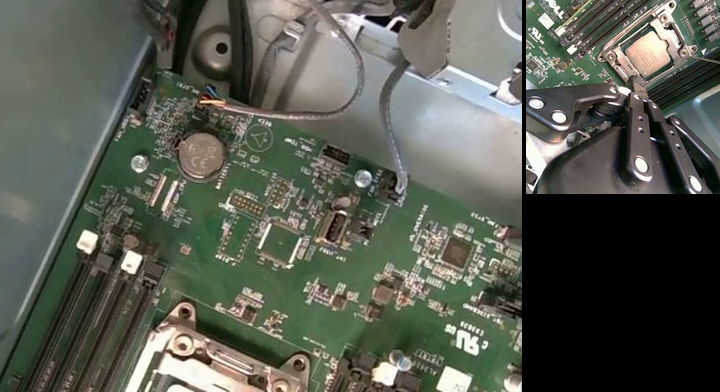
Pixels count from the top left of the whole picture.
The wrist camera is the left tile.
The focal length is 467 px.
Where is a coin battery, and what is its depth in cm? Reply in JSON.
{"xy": [201, 156], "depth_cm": 20.4}
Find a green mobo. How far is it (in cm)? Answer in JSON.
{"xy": [291, 289], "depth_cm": 20.8}
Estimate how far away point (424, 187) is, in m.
0.209
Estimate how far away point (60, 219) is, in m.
0.202
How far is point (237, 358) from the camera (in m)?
0.201
